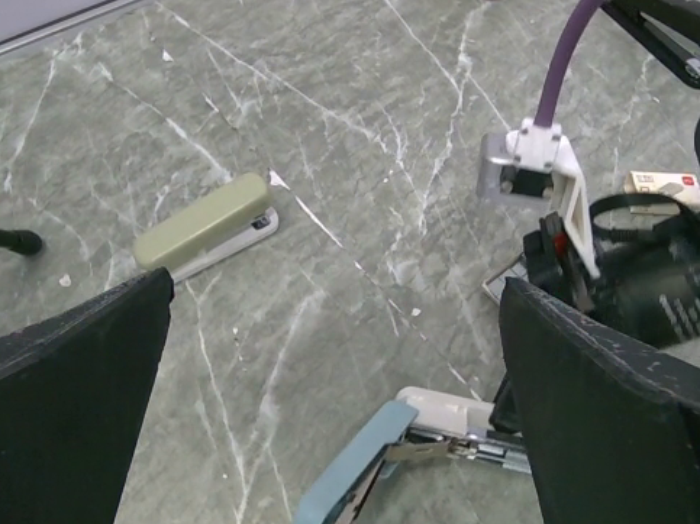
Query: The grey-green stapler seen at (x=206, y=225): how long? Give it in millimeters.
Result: about 101mm
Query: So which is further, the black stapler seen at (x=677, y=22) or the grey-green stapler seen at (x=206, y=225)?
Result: the black stapler
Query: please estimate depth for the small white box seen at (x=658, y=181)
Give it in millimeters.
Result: about 456mm
